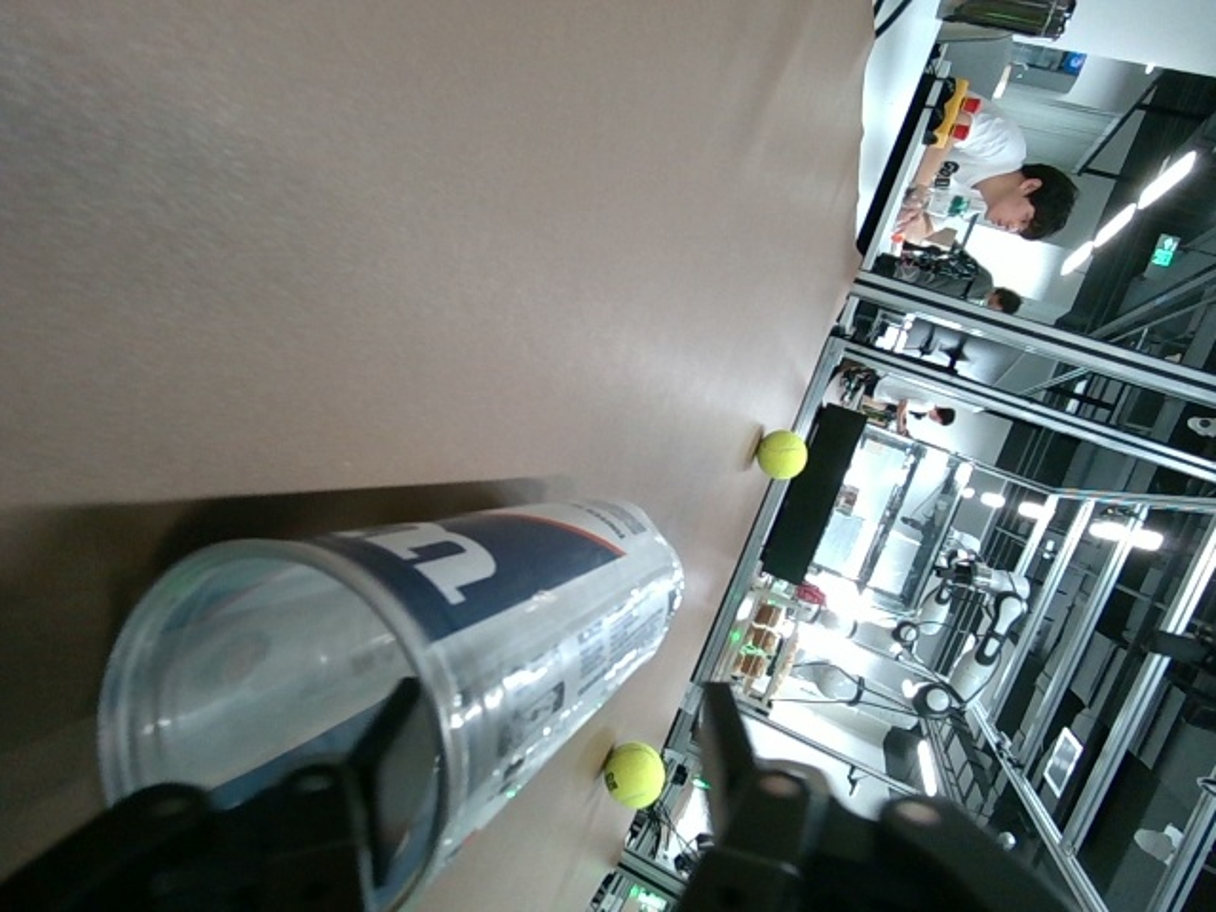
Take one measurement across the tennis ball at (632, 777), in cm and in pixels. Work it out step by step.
Actual span ≈ 6.7 cm
Endpoints: (620, 802), (649, 745)
Span in pixels = √((649 - 620)² + (802 - 745)²) = 64 px
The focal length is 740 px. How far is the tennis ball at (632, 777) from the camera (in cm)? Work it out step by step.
Distance from the camera = focal length × actual span / span in pixels = 740 × 6.7 / 64 = 77.5 cm
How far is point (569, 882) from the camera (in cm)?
86.9
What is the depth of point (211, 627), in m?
0.151
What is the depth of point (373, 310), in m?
0.172
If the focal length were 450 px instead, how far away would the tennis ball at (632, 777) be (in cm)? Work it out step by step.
Distance from the camera = focal length × actual span / span in pixels = 450 × 6.7 / 64 = 47.1 cm
